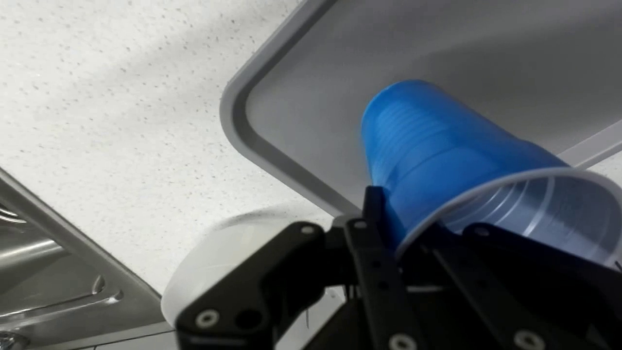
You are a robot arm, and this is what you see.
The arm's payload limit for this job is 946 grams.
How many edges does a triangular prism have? A triangular prism has nine edges.
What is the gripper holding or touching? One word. Cup
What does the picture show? A black gripper is at a blue plastic cup with a white inside, above a gray tray on a speckled white counter next to a metal sink.
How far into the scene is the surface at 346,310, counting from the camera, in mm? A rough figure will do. Approximately 91 mm
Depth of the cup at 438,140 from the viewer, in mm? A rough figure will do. Approximately 136 mm
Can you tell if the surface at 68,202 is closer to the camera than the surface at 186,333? No
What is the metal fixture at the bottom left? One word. Sink
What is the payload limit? The payload limit is 946 grams.
